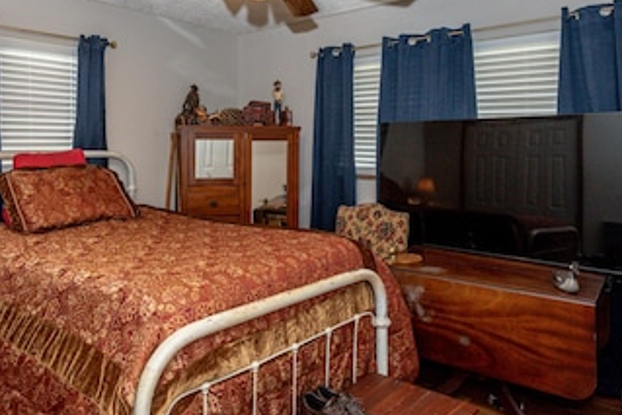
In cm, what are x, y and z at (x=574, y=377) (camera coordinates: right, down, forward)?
(113, 73, 264)

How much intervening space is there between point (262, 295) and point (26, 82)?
233 cm

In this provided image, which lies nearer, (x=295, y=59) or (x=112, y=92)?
(x=112, y=92)

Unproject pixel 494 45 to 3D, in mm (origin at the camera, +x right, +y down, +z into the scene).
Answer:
(1140, -1062, 3386)

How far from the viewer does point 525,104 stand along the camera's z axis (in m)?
3.35

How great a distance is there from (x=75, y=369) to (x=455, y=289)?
1.94 metres

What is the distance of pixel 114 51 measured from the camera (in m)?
3.47

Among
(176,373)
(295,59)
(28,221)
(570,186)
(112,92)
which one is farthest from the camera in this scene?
(295,59)

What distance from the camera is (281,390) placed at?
1.93 metres

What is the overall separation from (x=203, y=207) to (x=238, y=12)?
1.56 metres

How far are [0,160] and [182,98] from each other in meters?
1.58

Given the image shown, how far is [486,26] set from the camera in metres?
3.36

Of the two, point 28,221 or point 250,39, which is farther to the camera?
point 250,39

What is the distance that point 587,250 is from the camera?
2926 mm

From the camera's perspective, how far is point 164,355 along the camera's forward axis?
136 centimetres

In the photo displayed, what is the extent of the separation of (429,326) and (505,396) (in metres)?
0.47

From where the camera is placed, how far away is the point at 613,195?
9.32ft

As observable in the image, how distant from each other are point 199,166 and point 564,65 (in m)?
2.44

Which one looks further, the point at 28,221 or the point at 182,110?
the point at 182,110

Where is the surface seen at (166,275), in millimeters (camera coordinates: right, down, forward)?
(-517, 233, 1754)

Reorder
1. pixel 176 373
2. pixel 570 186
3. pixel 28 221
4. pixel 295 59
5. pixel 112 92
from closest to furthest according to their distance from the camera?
pixel 176 373, pixel 28 221, pixel 570 186, pixel 112 92, pixel 295 59

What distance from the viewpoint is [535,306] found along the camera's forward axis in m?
2.69

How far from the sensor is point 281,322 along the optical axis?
74.9 inches
